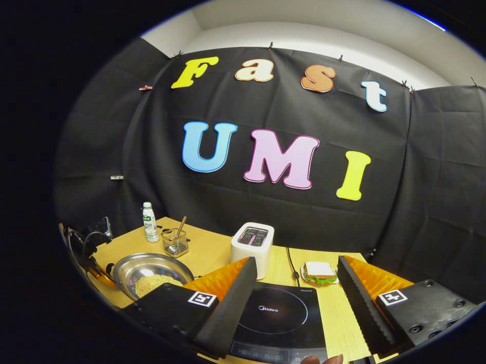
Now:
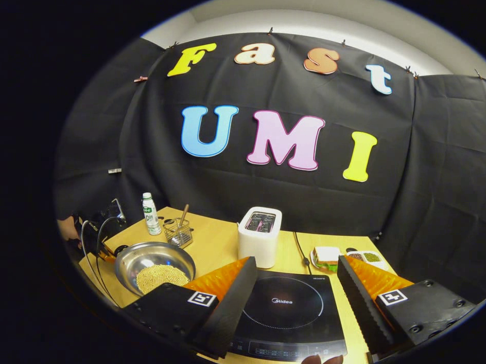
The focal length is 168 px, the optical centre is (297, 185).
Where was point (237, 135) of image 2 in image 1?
[235, 153]
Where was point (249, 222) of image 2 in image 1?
[243, 236]
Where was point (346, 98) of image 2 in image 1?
[341, 118]
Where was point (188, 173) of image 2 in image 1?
[188, 186]
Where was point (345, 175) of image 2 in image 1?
[339, 194]
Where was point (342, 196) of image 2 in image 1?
[335, 214]
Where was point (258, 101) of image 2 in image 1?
[256, 119]
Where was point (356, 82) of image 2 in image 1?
[351, 100]
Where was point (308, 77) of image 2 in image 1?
[305, 95]
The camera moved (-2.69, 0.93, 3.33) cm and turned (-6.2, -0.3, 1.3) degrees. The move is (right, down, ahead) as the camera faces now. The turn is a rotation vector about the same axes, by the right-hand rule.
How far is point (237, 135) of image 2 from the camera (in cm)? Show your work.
Same point in image 1: (235, 153)
Lens distortion: too large to triangulate
Depth by eye ≈ 82.0 cm
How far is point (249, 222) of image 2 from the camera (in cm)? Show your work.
Same point in image 1: (243, 236)
Lens distortion: too large to triangulate
Depth by eye ≈ 53.8 cm
